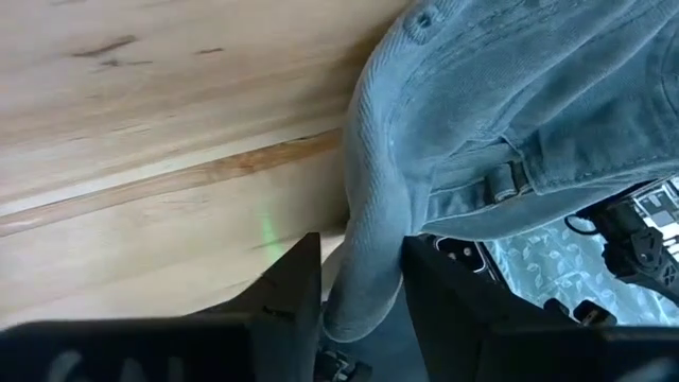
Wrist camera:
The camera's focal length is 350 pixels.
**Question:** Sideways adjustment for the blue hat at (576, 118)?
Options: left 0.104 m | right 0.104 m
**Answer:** right 0.104 m

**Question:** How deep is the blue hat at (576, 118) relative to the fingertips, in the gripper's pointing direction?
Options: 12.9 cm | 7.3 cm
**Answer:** 7.3 cm

